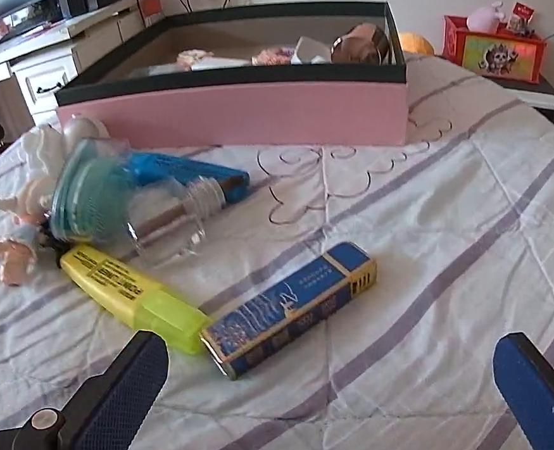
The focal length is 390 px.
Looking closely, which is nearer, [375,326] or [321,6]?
[375,326]

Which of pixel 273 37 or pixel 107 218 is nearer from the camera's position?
pixel 107 218

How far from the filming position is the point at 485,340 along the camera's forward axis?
0.14 metres

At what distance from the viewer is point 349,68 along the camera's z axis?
23.0cm

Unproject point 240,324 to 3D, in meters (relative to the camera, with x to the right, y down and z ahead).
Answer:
(-0.015, 0.039, 0.151)

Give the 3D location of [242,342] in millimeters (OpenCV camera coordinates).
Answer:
(-14, 45, 145)

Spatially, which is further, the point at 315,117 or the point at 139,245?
the point at 315,117

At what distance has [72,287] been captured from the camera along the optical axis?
19.2 cm

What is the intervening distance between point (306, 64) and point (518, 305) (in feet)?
0.61

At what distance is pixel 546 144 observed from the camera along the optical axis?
0.775 feet

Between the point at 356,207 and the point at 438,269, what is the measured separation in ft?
0.20

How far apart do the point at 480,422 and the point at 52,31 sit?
1323 millimetres

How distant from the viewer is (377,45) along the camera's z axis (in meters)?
0.32

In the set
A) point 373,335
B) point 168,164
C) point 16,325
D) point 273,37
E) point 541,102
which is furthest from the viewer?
point 541,102

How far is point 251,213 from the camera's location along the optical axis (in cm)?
22.0

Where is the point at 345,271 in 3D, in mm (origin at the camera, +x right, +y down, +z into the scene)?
(29, 20, 163)

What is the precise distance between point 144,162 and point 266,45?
0.900 ft

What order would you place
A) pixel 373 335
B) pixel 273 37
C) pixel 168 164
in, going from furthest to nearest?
1. pixel 273 37
2. pixel 168 164
3. pixel 373 335

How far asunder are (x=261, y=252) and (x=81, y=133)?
0.578 ft

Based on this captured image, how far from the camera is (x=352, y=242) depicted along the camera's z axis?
17.5cm

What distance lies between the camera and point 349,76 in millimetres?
232

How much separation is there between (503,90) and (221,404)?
1.151 ft

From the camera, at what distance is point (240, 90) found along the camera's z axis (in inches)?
9.89
